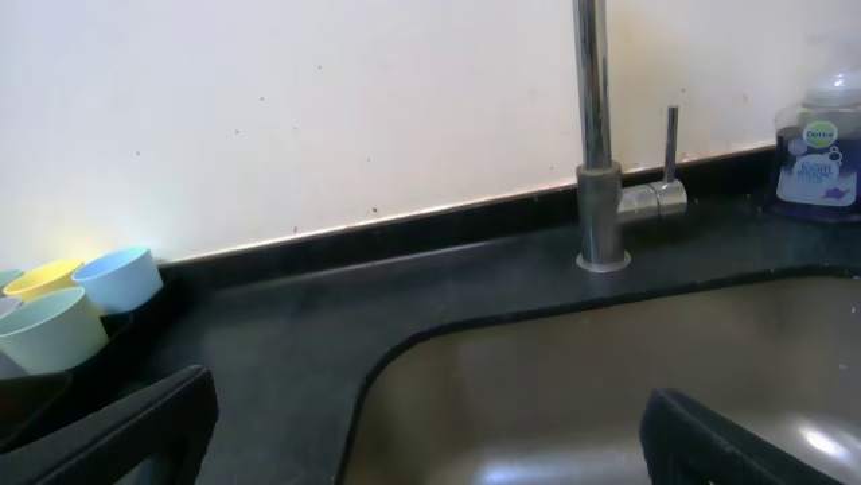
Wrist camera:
The fingertips would draw level with the tap after a forward move of 274 millimetres.
To center on the white cup seen at (51, 330), the arm must translate left.
With respect to the gripper tips, the lateral displacement of the tap is 150 millimetres right.
From where the picture was taken, the white cup seen at (51, 330) is about 383 millimetres away.
